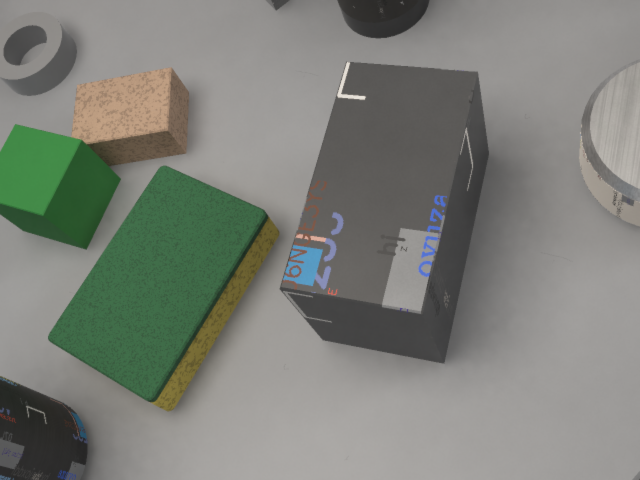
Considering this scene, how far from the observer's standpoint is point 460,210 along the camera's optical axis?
38.6 centimetres

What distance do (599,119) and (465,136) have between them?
7.6 cm

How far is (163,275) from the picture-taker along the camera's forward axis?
0.43 m

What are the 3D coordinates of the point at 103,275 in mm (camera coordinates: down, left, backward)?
(19, 117, -443)

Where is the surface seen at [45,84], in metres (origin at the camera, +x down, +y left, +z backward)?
(-0.102, 0.180, -0.540)

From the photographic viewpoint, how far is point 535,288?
40.9 cm

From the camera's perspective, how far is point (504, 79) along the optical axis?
1.515 ft

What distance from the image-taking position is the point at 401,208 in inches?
14.08

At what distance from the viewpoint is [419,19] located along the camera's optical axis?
0.49 m

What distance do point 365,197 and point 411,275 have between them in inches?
1.71

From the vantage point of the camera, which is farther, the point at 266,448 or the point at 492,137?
the point at 492,137

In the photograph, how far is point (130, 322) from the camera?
427mm

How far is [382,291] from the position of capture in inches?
13.56

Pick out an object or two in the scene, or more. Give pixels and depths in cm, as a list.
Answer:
- box [391, 210]: 35.8 cm

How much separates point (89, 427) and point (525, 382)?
22.9 cm

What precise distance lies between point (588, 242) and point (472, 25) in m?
0.15

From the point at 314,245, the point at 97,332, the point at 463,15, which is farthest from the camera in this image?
the point at 463,15
